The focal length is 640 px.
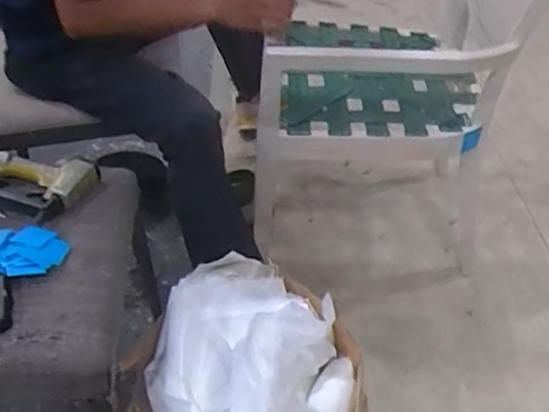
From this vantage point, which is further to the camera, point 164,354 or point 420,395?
point 420,395

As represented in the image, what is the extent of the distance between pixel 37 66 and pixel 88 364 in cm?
72.1

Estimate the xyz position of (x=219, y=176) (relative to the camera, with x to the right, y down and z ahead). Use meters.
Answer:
(-0.116, -0.062, 1.352)

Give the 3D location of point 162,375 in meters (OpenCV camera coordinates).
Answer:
(-0.186, 0.280, 1.059)

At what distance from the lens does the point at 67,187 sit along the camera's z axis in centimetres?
103.0

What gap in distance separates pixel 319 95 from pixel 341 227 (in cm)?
41.7

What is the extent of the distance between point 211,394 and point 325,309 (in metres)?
0.24

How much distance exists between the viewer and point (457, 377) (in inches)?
53.15

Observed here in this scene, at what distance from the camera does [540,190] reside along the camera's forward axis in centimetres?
181.7

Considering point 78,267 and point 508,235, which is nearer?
point 78,267

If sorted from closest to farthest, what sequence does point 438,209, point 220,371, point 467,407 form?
point 220,371 → point 467,407 → point 438,209

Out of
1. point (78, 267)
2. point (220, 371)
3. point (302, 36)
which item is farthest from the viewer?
point (302, 36)

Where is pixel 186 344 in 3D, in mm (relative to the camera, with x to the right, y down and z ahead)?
(-151, 237, 1096)

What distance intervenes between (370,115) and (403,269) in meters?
0.45

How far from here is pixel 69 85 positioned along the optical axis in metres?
1.27

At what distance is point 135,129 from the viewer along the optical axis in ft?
4.16

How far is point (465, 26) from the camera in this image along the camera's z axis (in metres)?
1.49

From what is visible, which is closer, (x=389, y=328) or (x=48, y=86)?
(x=48, y=86)

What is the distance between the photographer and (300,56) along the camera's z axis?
1.12 m

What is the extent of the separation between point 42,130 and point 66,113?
6.2 cm

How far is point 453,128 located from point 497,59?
15.6 centimetres

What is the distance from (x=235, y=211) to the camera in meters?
1.54

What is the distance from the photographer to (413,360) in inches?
54.47
